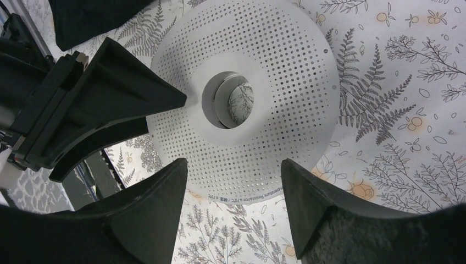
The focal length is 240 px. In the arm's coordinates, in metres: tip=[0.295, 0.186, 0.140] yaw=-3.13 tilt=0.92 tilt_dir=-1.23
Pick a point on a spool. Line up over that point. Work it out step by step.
Spool: pixel (264, 82)
Spot straight below the gripper: (265, 153)
Offset right in the picture ≈ -0.001 m
Offset up in the picture ≈ 0.064 m
Picture right, in the arm's axes = (cos(yaw), sin(yaw)) = (cos(-3.13), sin(-3.13)) = (-1.000, -0.012)
Picture up, in the arm's axes = (-sin(yaw), cos(yaw)) = (0.012, -1.000)
Move = offset right × picture right + offset up × picture up = -0.001 × (-1.000, -0.012) + 0.064 × (0.012, -1.000) = (0.002, -0.064) m
Goal = tip + move = (0.295, 0.186) + (0.002, -0.064) = (0.297, 0.122) m
Distance to move = √(0.002² + (-0.064)²) = 0.064 m
Already lined up (within 0.02 m)? 0.064 ≥ 0.02, so no
